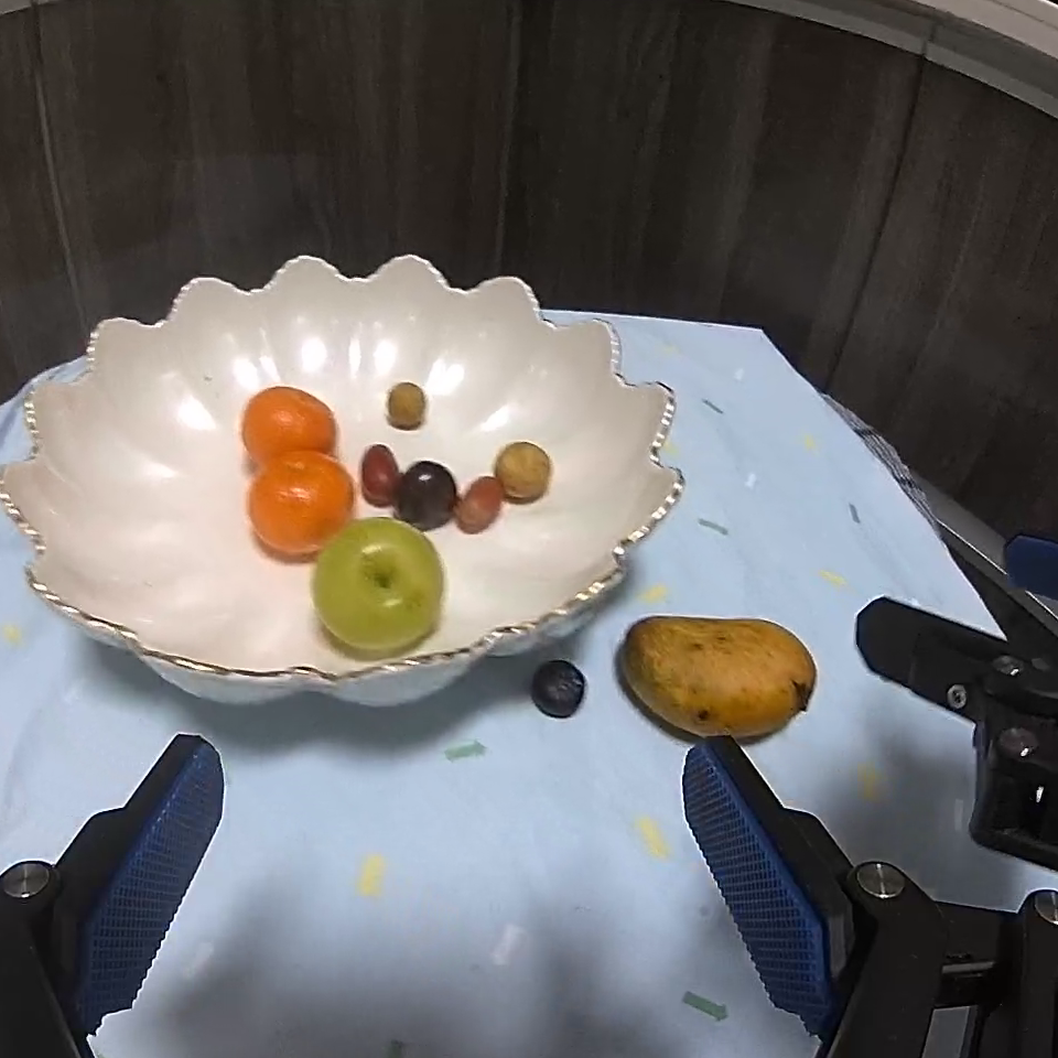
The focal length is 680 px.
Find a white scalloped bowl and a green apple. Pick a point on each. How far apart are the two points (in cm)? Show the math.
White scalloped bowl: pixel (127, 495), depth ≈ 28.9 cm
Green apple: pixel (378, 574), depth ≈ 22.8 cm
Offset in the image plane ≈ 13.1 cm
Depth offset = 28.9 − 22.8 = 6.1 cm
Straight-line distance = √(offset in the image plane² + depth offset²) = √(13.1² + 6.1²) = 14.5 cm
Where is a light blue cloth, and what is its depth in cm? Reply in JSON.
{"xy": [414, 1017], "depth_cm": 16.7}
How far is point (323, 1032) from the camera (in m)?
0.162
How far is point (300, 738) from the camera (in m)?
0.233
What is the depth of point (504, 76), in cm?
53.7
